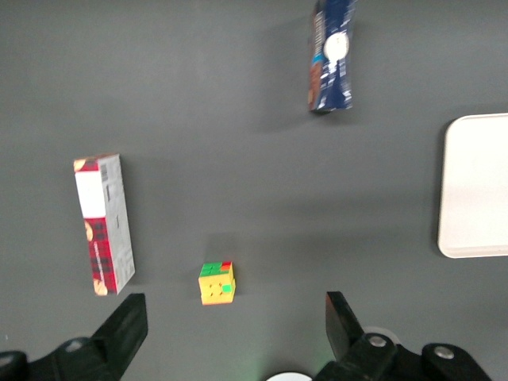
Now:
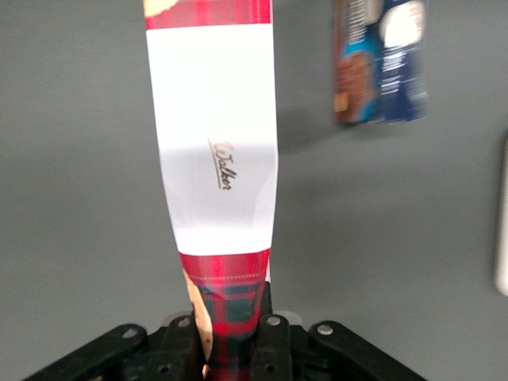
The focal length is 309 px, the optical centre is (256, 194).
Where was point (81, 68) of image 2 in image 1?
[120, 73]
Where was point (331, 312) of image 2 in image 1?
[280, 255]
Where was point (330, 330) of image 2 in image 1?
on the gripper
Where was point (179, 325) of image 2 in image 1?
on the gripper
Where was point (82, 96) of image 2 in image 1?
[120, 91]
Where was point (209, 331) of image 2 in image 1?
moved
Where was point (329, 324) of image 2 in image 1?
on the gripper
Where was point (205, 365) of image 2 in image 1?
on the gripper
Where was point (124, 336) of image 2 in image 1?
on the gripper
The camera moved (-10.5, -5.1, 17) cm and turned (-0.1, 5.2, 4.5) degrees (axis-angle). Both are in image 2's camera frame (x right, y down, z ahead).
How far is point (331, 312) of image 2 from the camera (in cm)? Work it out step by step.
In image 1: (280, 255)
Lens distortion: small
Without the rotation = (280, 255) rotated by (0.1, -5.2, -4.5) degrees = (257, 253)
Parallax in x = 257 − 331 = -74 px
Pixels from centre = 257 − 256 = 1 px
Depth = (focal length × move right − pixels from centre × move ahead) / parallax = (309 × (-10.5) − 1 × 17) / (-74) = (-3244.5 − 17) / (-74) = -3261.5 / (-74) = 44.1 cm
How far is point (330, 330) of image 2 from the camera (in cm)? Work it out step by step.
In image 1: it moves with the camera, so can't triangulate
Depth by eye ≈ 10.6 cm
